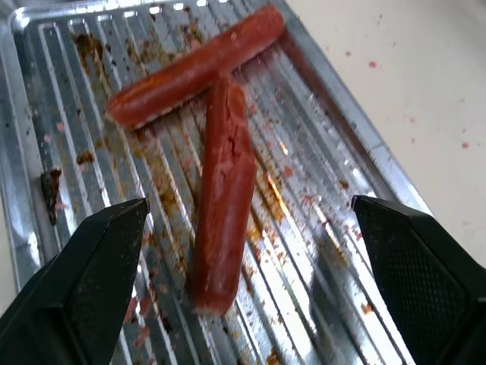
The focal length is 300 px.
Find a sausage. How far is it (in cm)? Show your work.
Position in the image: (159, 93)
Opposite edges: (187, 55), (206, 87)
Apparent size = sqrt((206 - 187)^2 + (87 - 55)^2) = 37 px
Real size ≈ 1.6 cm
Depth = focal length * real size / apparent size = 300 * 1.6 / 37 = 13.0 cm
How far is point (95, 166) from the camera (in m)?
0.123
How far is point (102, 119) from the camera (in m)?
0.132
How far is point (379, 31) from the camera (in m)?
0.185
